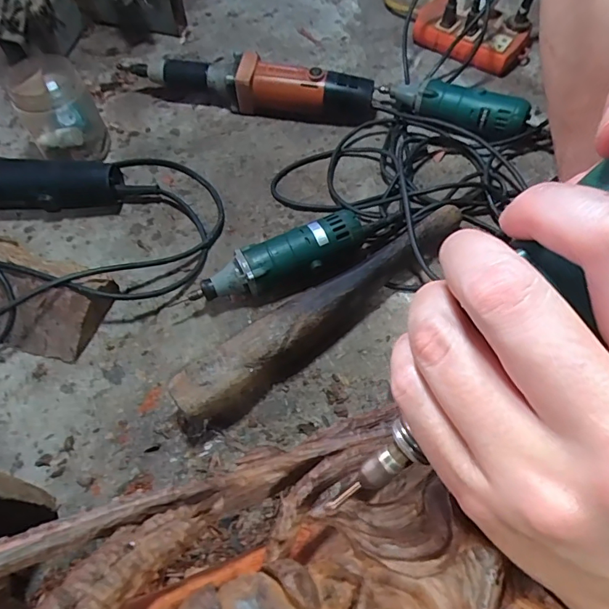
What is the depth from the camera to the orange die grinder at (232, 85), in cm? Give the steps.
Opposite edges: (118, 67), (372, 98)
Actual size across the line of sight ≈ 38.3 cm
Apparent size = √((372 − 118)² + (98 − 67)²) = 256 px
Focal length ≈ 470 px
Distance = focal length × actual size ÷ apparent size = 470 × 38.3 ÷ 256 = 70.3 cm
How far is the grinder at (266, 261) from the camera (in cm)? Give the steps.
Opposite edges: (189, 299), (365, 233)
Actual size across the line of sight ≈ 21.8 cm
Apparent size = √((365 − 189)² + (299 − 233)²) = 188 px
Distance = focal length × actual size ÷ apparent size = 470 × 21.8 ÷ 188 = 54.5 cm
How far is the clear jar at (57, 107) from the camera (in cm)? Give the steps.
Opposite edges: (34, 54), (87, 160)
Actual size across the line of sight ≈ 16.5 cm
Apparent size = √((87 − 34)² + (160 − 54)²) = 119 px
Distance = focal length × actual size ÷ apparent size = 470 × 16.5 ÷ 119 = 65.2 cm
